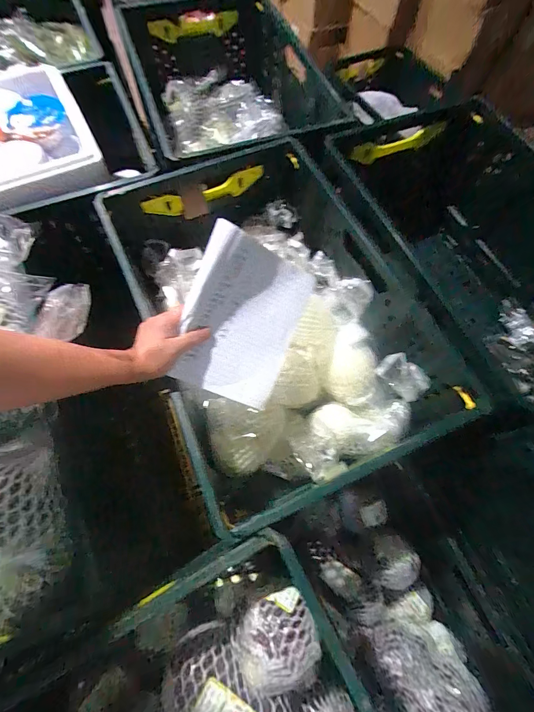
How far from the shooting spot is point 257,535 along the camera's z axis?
359 millimetres

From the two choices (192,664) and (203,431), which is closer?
(192,664)

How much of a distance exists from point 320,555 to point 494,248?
0.862 meters

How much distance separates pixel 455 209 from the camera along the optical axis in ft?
2.758

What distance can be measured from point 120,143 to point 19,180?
45.5 centimetres

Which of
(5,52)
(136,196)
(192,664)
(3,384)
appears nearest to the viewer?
(3,384)

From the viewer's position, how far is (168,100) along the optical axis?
0.950 metres

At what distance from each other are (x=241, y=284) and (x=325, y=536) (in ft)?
2.247

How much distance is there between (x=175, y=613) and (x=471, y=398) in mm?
542

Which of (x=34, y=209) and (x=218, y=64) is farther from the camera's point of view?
(x=218, y=64)

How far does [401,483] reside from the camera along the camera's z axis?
2.615ft

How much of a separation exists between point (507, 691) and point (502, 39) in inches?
81.63

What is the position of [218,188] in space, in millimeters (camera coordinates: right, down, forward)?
(-99, -342, 659)

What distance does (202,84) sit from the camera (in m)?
1.017

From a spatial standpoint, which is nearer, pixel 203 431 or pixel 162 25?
pixel 203 431

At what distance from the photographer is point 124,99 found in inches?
30.44

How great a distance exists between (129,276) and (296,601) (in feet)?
1.772

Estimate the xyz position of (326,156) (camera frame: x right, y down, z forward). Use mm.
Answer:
(125, -417, 673)

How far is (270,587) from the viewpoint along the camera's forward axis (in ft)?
1.403

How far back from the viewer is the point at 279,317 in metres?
0.472

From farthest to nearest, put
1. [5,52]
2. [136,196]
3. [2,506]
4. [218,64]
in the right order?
[218,64], [5,52], [136,196], [2,506]

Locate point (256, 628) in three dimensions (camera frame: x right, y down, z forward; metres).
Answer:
(-0.013, 0.334, 0.394)

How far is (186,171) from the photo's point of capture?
604 millimetres
